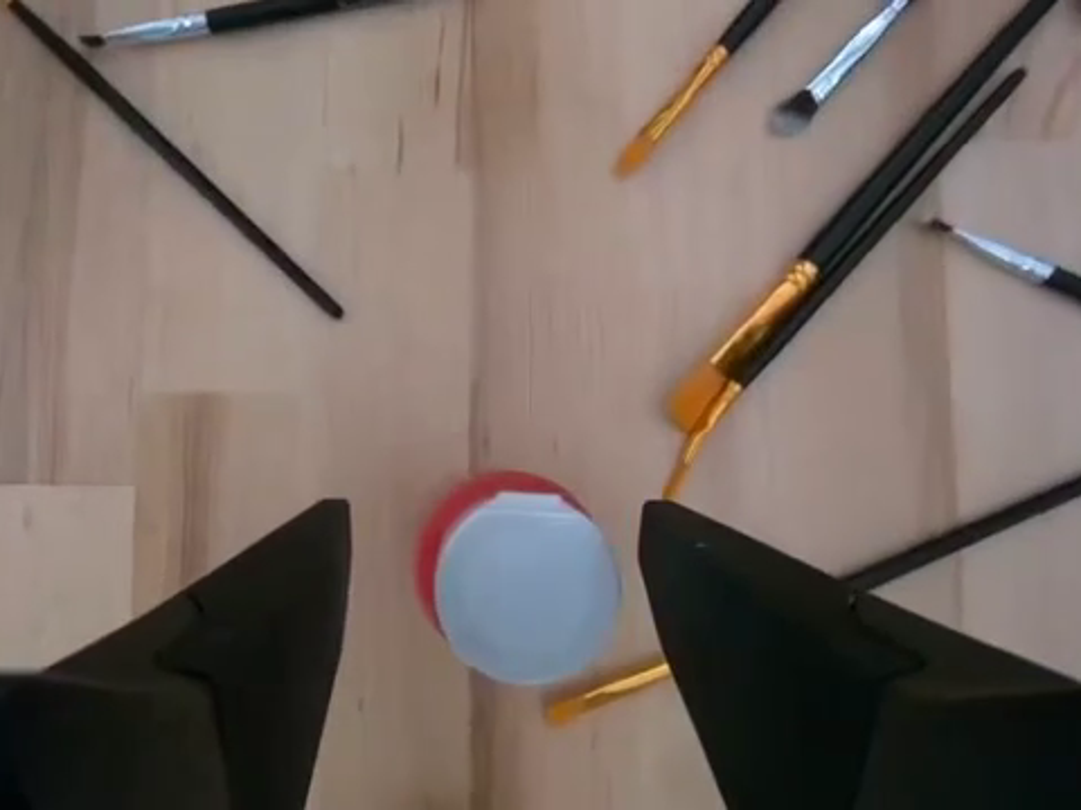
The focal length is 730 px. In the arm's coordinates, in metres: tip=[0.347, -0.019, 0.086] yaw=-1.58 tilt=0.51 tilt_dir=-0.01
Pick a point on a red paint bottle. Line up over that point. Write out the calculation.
Red paint bottle: at (512, 577)
Where the gripper would land: (501, 538)
Error right in the picture ≈ 0.001 m
Error up in the picture ≈ -0.005 m
Picture right, in the arm's axes = (cos(yaw), sin(yaw)) = (cos(-1.58), sin(-1.58)) = (-0.009, -1.000)
Picture up, in the arm's axes = (-sin(yaw), cos(yaw)) = (1.000, -0.009)
Move = error right × picture right + error up × picture up = 0.001 × (-0.009, -1.000) + (-0.005) × (1.000, -0.009) = (-0.005, -0.001) m
New position = tip + move = (0.347, -0.019) + (-0.005, -0.001) = (0.342, -0.020) m
Length of the move = √((-0.005)² + (-0.001)²) = 0.005 m
Lined up before the move (within 0.02 m)? 0.005 < 0.02, so yes
